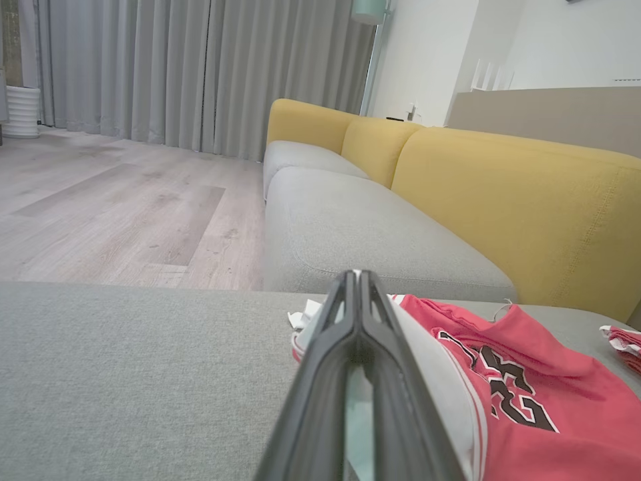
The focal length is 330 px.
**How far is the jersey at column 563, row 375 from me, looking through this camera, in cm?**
30.2

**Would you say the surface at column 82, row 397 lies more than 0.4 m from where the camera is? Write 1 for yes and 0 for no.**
0

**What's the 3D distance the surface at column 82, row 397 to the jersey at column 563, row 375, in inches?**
16.9

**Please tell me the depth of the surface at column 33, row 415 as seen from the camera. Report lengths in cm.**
22.4

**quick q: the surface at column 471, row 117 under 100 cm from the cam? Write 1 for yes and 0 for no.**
0

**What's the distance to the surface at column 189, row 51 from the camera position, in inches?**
124.0

